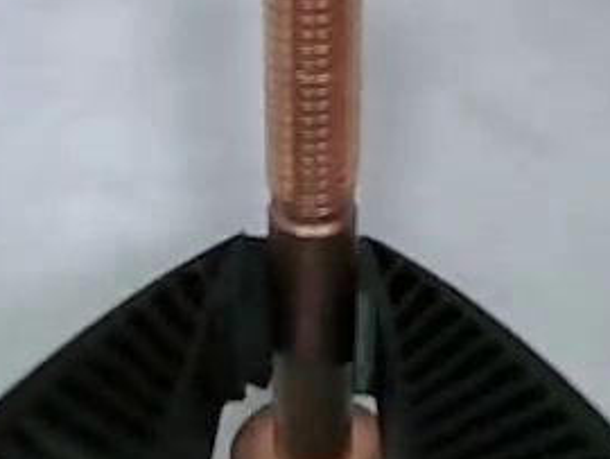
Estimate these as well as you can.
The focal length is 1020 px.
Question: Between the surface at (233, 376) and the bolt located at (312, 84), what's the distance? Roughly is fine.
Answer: They're about 4 cm apart.

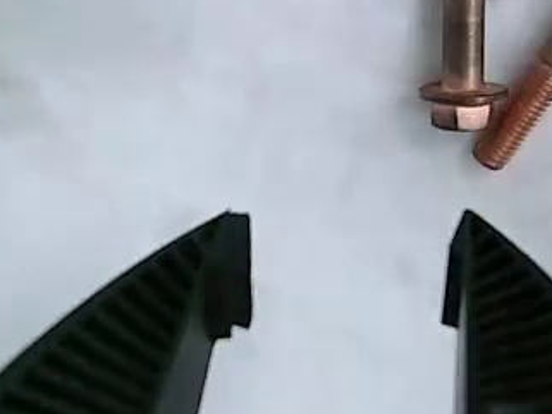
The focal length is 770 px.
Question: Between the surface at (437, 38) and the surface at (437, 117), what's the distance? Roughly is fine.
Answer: They're about 2 cm apart.

